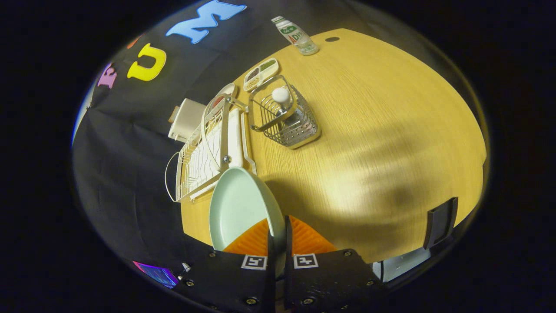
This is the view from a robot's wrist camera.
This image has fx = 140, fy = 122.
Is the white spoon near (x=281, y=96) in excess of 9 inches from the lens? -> No
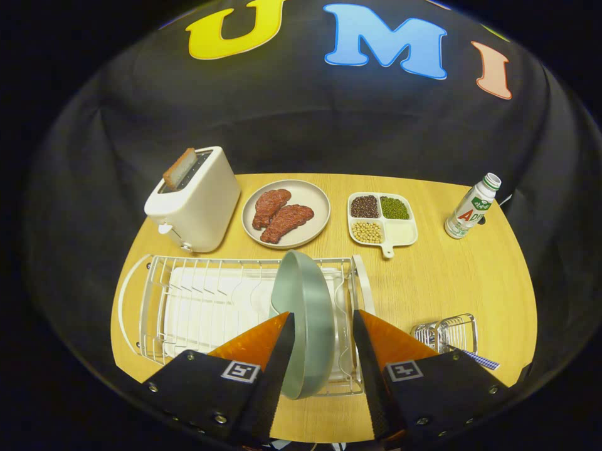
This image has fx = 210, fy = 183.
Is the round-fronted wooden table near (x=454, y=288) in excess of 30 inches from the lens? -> No
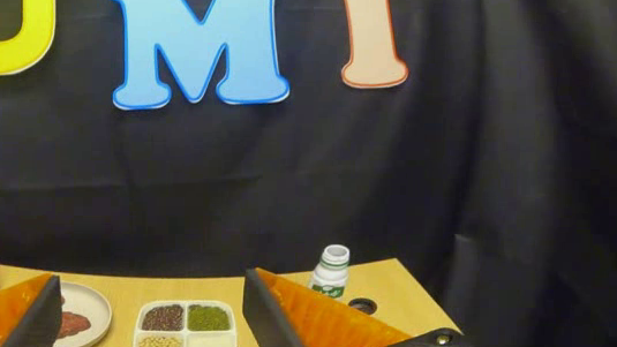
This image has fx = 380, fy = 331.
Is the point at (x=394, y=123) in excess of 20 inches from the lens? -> Yes
